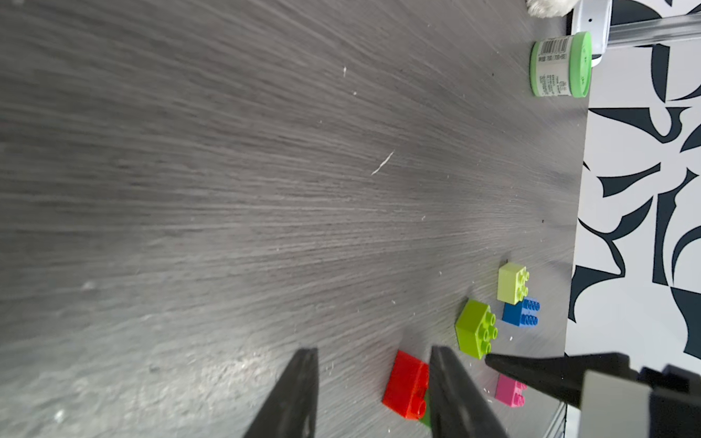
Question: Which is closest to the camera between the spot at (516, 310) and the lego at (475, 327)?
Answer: The closer one is the lego at (475, 327).

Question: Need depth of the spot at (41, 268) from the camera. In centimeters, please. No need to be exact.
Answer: I'd estimate 10 centimeters.

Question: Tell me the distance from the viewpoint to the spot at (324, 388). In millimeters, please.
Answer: Roughly 197 millimeters from the viewpoint.

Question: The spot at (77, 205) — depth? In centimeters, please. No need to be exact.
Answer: Looks like 10 centimeters.

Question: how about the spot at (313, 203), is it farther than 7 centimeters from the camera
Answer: yep

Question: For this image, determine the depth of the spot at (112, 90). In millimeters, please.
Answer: I'd estimate 104 millimeters.

